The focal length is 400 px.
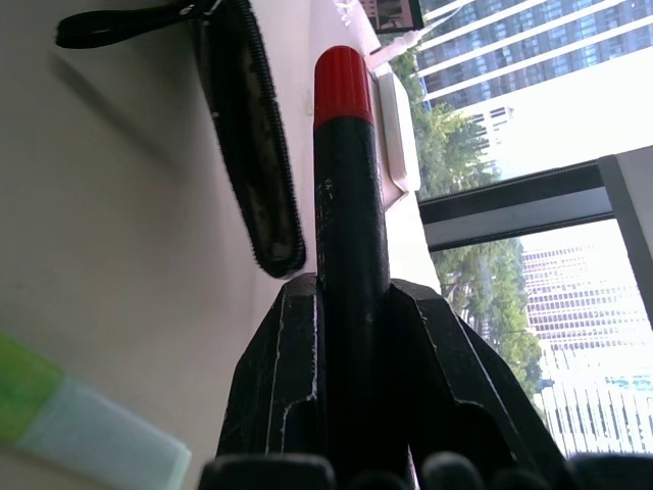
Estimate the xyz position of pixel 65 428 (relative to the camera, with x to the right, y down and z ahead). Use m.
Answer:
(-0.085, 0.060, 0.132)

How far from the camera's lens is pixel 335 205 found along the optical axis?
0.095 metres

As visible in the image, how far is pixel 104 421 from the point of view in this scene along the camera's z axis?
0.145m

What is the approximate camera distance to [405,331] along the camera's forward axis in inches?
2.98

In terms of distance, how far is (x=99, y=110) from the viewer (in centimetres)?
17.6

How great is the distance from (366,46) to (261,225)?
60.1cm

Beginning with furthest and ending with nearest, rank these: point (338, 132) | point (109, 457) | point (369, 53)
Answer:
point (369, 53), point (109, 457), point (338, 132)

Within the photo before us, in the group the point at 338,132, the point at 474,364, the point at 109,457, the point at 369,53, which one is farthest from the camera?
the point at 369,53

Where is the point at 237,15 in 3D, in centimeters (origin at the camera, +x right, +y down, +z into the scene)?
(-3.3, -8.9, 15.3)

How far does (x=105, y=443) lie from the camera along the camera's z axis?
0.144m

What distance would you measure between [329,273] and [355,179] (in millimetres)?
24

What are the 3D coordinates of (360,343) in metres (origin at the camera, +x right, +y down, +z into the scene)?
(0.007, 0.019, 0.078)

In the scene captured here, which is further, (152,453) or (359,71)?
(152,453)

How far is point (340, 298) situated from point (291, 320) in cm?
1.7

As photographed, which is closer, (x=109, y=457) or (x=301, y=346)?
(x=301, y=346)

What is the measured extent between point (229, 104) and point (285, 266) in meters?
0.068

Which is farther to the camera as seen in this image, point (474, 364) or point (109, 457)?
point (109, 457)

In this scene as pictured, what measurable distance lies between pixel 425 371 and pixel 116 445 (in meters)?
0.136

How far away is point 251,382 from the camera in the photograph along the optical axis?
0.061m

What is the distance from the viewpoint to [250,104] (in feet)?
0.506

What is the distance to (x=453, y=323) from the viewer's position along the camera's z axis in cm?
6.9

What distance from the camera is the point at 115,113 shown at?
0.597ft
